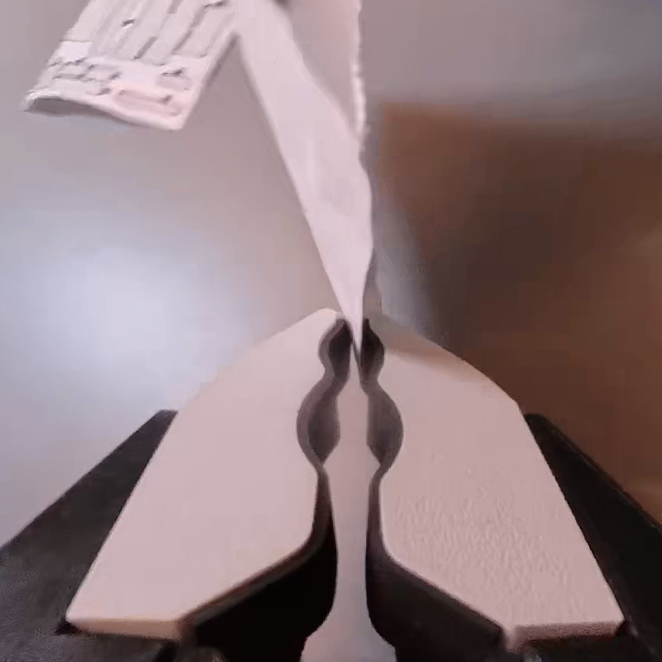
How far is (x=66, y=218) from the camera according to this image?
0.255 m

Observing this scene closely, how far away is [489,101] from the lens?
0.204 m

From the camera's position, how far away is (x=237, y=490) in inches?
3.11

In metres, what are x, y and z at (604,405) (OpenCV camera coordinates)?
(0.074, 0.021, 0.149)

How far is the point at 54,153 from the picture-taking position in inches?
10.90

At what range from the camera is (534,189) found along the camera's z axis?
0.184 m

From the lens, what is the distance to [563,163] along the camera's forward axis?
7.22 inches

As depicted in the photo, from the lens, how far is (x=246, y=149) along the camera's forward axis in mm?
235

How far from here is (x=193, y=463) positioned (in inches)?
3.30

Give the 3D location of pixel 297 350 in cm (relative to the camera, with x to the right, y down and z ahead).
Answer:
(-0.6, 0.4, 11.0)

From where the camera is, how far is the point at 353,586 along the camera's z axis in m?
0.152

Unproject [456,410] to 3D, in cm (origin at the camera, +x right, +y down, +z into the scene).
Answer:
(2.1, 1.4, 9.3)
